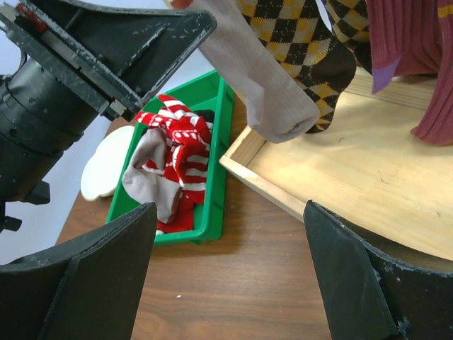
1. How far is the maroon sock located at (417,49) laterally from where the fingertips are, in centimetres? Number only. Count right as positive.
+18.9
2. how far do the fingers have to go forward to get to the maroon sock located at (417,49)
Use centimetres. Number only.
19.2
